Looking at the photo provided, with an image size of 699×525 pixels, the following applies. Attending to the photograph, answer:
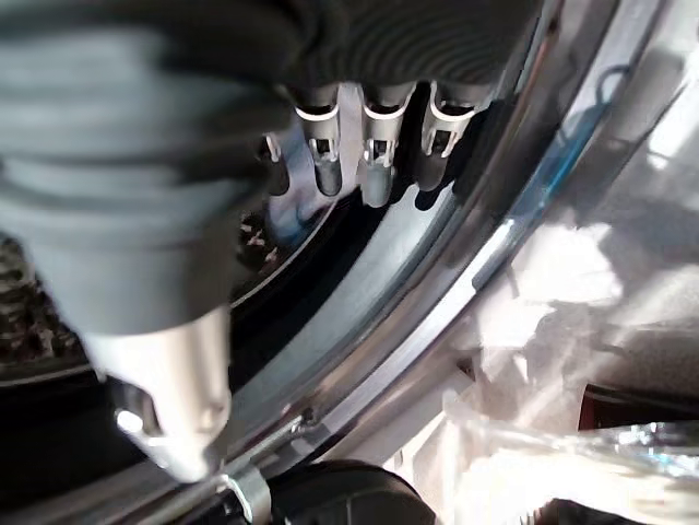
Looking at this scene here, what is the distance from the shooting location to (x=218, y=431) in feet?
0.270

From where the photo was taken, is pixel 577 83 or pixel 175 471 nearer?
pixel 175 471

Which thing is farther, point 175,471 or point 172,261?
point 175,471

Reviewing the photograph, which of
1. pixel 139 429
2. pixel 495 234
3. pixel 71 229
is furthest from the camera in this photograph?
pixel 495 234

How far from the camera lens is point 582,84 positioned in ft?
0.480

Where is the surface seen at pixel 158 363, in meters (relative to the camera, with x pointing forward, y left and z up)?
(0.066, 0.033, -0.016)

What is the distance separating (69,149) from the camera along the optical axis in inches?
1.78

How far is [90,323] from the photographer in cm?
6.0

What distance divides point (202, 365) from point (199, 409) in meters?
0.012

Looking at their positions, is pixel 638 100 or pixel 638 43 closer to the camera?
pixel 638 43

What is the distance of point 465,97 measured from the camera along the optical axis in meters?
0.101

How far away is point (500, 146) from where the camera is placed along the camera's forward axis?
0.162m

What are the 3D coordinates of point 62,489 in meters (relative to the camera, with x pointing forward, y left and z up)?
(0.140, 0.110, -0.086)

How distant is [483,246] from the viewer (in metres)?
0.200

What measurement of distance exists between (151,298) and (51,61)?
0.112ft

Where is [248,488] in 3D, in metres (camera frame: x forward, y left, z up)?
(0.188, 0.046, -0.113)

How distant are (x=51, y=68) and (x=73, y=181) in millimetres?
14

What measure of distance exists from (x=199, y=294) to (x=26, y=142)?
3.1cm

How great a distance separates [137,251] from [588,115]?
191mm

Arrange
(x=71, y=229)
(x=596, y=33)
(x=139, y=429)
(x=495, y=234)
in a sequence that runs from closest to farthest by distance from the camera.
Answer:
(x=71, y=229)
(x=139, y=429)
(x=596, y=33)
(x=495, y=234)

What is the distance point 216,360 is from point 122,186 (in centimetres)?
3.9

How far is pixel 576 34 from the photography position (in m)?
0.132

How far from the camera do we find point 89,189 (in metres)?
0.048
